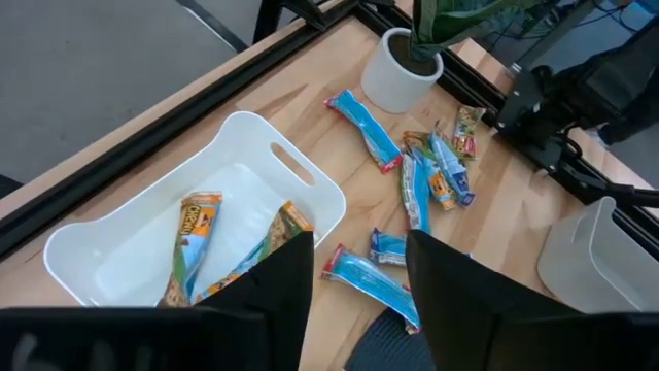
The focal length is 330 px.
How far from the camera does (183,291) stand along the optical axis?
275 millimetres

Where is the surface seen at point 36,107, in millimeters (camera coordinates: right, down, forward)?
(-1032, -284, 1153)

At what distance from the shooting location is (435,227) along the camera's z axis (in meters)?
0.434

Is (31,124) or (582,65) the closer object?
(582,65)

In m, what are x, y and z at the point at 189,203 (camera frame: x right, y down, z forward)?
(-0.134, 0.014, 0.314)

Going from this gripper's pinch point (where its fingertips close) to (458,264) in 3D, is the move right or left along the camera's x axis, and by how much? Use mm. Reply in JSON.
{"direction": "right", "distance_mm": 20}

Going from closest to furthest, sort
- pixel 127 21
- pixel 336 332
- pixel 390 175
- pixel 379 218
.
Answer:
pixel 336 332 → pixel 379 218 → pixel 390 175 → pixel 127 21

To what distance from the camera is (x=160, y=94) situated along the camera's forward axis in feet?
4.407

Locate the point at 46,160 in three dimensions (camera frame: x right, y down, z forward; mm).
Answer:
(-940, -95, 1087)

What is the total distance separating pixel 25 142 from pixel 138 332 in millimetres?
1459

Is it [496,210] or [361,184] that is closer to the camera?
[361,184]

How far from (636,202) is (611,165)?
0.156m

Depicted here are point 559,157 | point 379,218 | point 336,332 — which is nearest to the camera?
point 336,332

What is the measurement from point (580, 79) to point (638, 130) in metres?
0.098

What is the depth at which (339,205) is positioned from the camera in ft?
0.990

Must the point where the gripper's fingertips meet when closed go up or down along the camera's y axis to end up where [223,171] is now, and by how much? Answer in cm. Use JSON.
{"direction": "up", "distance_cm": 3.8}

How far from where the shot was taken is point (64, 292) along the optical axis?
26.9cm

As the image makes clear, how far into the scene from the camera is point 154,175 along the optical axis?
335 millimetres

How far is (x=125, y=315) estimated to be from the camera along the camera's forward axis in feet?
0.116

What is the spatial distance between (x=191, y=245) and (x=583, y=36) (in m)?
2.920

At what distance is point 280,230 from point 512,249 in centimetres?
33.1

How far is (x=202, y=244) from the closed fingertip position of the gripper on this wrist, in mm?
229

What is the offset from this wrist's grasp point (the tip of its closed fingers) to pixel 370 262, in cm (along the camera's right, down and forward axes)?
(3.0, 5.8, 24.3)

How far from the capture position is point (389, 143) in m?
0.432

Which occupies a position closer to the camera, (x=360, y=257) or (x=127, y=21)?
(x=360, y=257)

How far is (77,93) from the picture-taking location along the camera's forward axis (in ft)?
4.027

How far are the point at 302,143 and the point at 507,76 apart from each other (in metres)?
0.481
